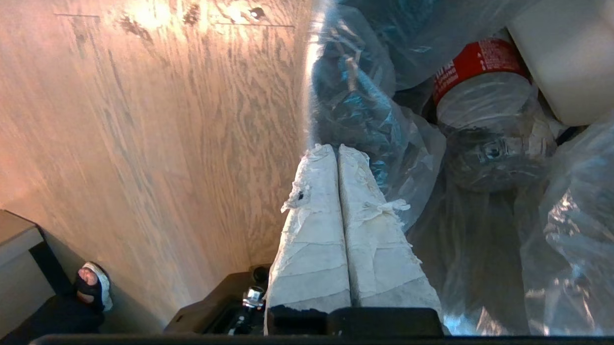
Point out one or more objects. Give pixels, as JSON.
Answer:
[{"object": "crushed bottle", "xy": [483, 95]}]

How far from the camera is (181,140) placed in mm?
654

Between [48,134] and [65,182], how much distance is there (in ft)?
0.540

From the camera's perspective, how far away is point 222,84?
0.545 m

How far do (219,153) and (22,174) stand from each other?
0.926 metres

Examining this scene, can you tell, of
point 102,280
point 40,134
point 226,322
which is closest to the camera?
point 226,322

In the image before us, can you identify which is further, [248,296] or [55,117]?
[55,117]

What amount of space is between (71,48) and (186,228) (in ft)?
1.532

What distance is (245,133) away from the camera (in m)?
0.571

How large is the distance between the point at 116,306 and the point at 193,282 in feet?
1.941

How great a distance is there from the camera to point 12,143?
101.4 cm

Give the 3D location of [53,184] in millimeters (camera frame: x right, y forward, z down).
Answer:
(-810, 1012, 39)

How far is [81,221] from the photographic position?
104.2 centimetres

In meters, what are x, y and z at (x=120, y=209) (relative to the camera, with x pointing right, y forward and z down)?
(-0.526, 0.896, 0.103)

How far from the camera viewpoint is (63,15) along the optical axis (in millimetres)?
644

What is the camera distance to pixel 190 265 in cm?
86.7

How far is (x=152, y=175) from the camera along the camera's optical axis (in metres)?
0.753

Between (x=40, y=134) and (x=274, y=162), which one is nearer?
(x=274, y=162)
